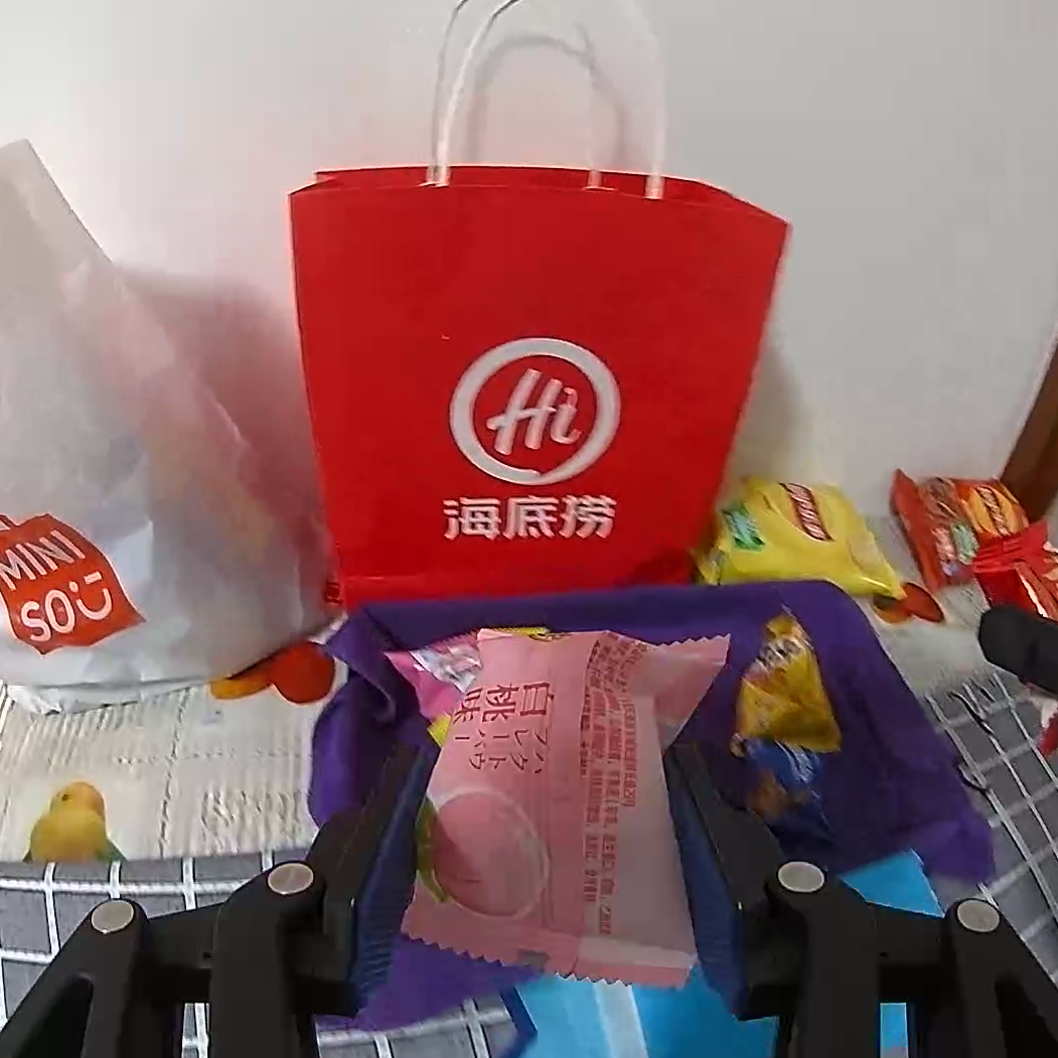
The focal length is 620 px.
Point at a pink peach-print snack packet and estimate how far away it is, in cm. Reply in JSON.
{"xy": [551, 864], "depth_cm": 9.4}
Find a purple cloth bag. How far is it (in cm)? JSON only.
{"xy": [897, 773], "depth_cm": 31.4}
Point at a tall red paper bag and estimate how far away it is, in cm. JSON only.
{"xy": [529, 350], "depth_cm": 27.4}
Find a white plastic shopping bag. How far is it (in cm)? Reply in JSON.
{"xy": [63, 491], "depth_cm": 21.2}
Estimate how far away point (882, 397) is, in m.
0.46
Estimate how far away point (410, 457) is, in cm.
30.5
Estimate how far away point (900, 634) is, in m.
0.43
